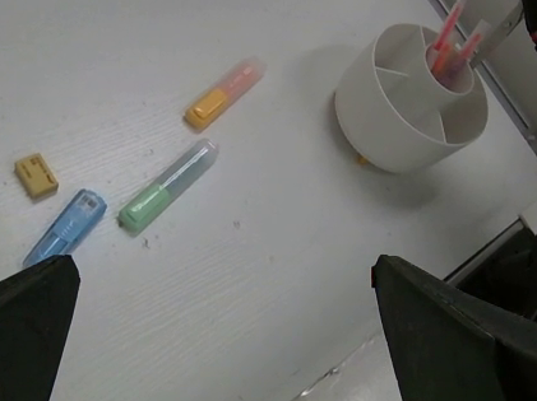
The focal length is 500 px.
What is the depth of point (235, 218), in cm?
47.4
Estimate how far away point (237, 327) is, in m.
0.438
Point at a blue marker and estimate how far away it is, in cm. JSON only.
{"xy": [86, 209], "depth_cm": 40.8}
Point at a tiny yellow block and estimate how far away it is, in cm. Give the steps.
Position in the image: (32, 171)
Endpoints: (24, 158), (46, 194)
Apparent span = sqrt((46 - 24)**2 + (194 - 158)**2) = 42 px
True span ~ 3.5 cm
Depth = focal length * true span / apparent span = 500 * 3.5 / 42 = 41.7 cm
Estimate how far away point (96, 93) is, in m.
0.463
